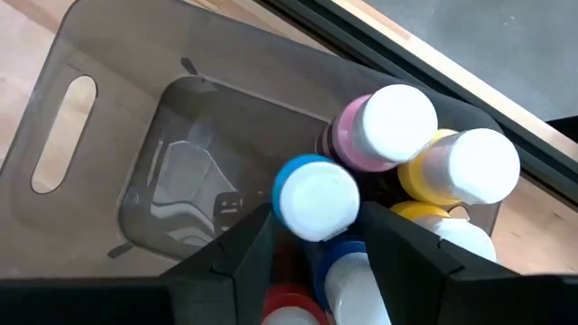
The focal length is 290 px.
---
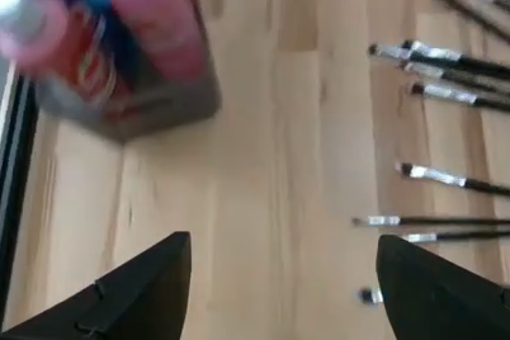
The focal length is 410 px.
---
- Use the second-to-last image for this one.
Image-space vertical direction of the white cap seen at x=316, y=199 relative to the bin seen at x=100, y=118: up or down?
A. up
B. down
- B.
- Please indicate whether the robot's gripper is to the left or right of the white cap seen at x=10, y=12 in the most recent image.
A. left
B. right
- B.
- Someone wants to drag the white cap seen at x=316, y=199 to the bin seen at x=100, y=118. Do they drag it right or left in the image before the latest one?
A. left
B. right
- A.
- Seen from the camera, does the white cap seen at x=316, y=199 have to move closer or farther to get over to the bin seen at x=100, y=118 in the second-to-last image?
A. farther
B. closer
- A.
